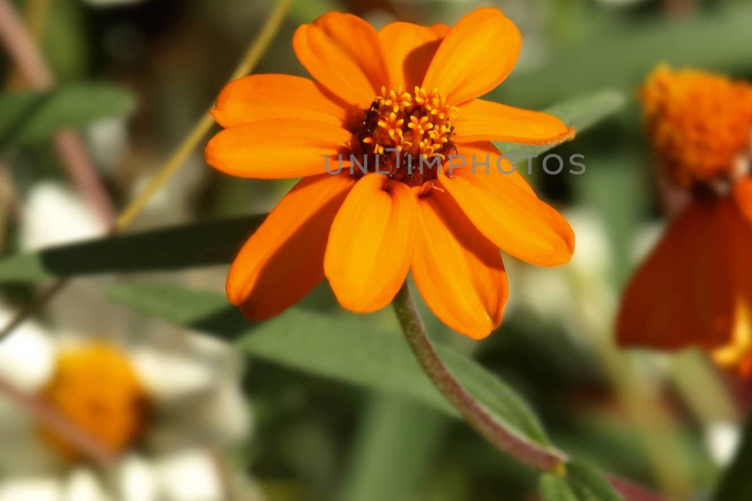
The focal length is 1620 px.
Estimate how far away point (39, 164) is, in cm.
26.2
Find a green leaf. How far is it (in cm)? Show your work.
Location: (329, 347)
Opposite edges: (108, 289), (539, 423)
Apparent span = √((539 - 108)² + (423 - 289)²) = 451 px
True span ≈ 4.7 cm
Depth = focal length · true span / apparent span = 1620 · 4.7 / 451 = 16.9 cm
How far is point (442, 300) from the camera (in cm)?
14.5
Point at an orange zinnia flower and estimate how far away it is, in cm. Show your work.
Location: (389, 171)
Opposite edges: (206, 150), (568, 226)
Apparent span = √((568 - 206)² + (226 - 150)²) = 370 px
True span ≈ 3.4 cm
Depth = focal length · true span / apparent span = 1620 · 3.4 / 370 = 14.9 cm
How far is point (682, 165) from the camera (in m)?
0.197
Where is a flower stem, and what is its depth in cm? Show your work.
Location: (464, 398)
Opposite edges: (393, 300), (555, 472)
Apparent span = √((555 - 393)² + (472 - 300)²) = 236 px
True span ≈ 2.2 cm
Depth = focal length · true span / apparent span = 1620 · 2.2 / 236 = 15.1 cm
